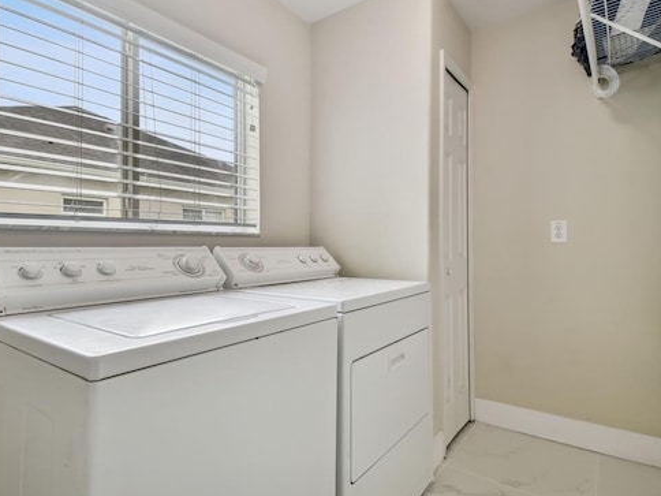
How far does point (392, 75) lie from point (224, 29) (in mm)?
855

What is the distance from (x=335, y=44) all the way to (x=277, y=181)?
88 cm

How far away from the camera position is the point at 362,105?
2.11 metres

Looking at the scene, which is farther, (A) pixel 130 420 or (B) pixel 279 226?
(B) pixel 279 226

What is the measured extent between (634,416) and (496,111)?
6.04 feet

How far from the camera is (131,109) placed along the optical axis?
1.53m

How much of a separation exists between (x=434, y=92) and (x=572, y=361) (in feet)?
5.45

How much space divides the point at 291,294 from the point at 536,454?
1659 mm

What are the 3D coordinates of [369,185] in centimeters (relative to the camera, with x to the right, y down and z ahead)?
(21, -34, 208)

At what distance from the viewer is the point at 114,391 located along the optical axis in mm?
678

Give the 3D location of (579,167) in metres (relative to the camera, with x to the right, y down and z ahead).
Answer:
(1.39, -0.45, 2.13)

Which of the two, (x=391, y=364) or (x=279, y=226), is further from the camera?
(x=279, y=226)

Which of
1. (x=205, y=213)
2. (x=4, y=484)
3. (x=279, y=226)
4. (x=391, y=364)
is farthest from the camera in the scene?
(x=279, y=226)

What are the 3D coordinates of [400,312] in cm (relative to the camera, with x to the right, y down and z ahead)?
(28, 25, 153)

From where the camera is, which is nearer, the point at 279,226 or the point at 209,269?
the point at 209,269

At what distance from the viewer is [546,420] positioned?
221 cm

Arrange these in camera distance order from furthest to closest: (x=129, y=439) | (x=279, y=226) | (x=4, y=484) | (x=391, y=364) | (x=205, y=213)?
(x=279, y=226) → (x=205, y=213) → (x=391, y=364) → (x=4, y=484) → (x=129, y=439)

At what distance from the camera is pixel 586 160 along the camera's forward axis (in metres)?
2.11

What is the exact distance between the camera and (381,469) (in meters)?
1.40

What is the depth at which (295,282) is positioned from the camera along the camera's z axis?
1853 mm

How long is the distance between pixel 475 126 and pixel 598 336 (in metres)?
1.41

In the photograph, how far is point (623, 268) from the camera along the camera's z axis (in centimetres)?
202

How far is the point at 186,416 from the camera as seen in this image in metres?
0.78
